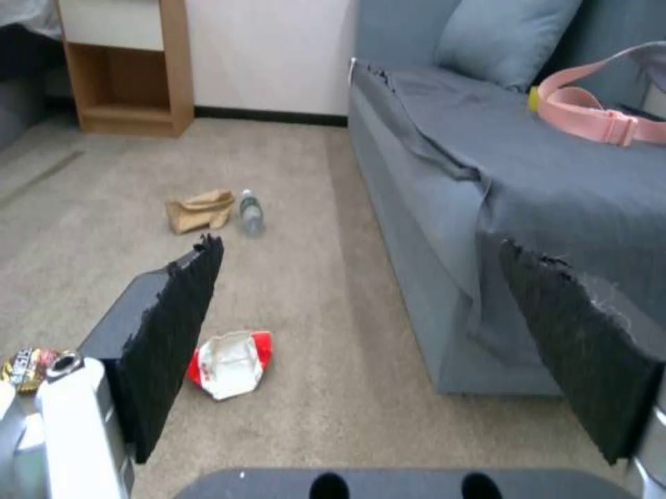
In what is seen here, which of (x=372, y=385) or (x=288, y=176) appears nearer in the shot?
(x=372, y=385)

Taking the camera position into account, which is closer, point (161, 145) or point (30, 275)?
point (30, 275)

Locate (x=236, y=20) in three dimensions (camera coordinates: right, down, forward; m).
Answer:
(-0.470, -0.852, 1.651)

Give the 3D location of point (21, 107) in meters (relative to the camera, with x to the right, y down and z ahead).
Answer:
(-1.244, -0.436, 1.353)

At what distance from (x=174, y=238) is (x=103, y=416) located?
934 millimetres

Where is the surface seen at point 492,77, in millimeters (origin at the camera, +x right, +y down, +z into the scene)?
(535, -437, 1126)

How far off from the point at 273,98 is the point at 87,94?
2.737 ft

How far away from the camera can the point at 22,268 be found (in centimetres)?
76.1

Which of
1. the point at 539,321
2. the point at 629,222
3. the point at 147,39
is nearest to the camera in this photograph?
the point at 539,321

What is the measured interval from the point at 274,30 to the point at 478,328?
1601 millimetres

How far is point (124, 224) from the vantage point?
94.0cm

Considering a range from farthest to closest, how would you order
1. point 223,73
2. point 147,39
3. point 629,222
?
point 223,73, point 147,39, point 629,222

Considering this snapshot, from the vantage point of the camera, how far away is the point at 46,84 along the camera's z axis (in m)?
1.54

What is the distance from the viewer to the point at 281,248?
0.92 metres

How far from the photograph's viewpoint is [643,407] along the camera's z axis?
0.07 metres

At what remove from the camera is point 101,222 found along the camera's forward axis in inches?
36.85

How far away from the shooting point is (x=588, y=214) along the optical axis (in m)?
0.41

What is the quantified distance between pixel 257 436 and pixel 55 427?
50.2cm

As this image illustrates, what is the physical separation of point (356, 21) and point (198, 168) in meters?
0.89

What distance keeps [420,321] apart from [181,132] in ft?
4.48

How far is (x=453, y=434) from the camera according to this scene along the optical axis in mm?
542

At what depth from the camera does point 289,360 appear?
63.2cm

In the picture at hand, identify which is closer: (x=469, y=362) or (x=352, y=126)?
(x=469, y=362)
